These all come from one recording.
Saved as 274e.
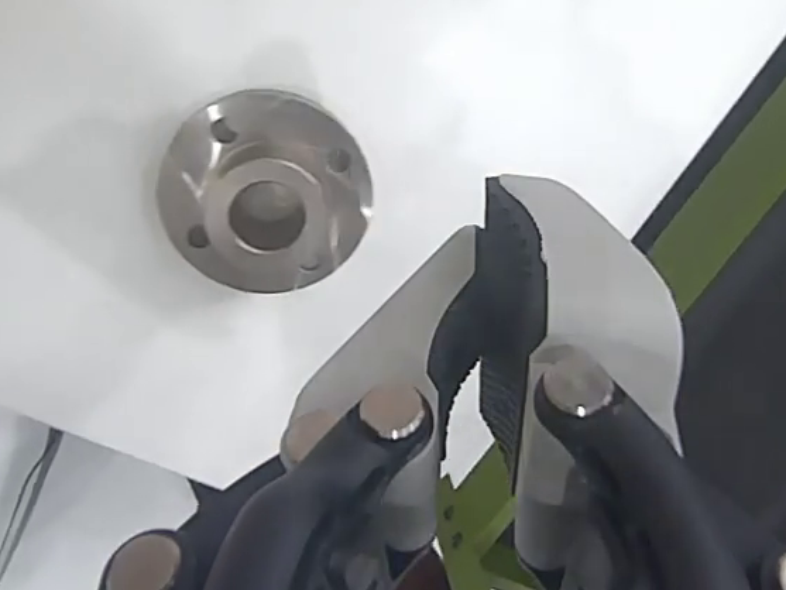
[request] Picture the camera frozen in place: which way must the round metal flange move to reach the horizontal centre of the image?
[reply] Right.
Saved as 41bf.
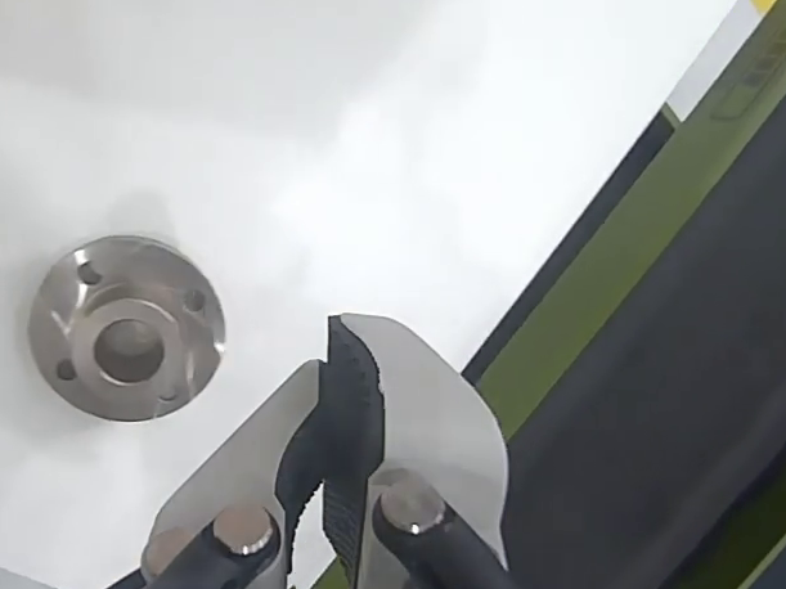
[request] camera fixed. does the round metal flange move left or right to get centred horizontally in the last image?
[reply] Right.
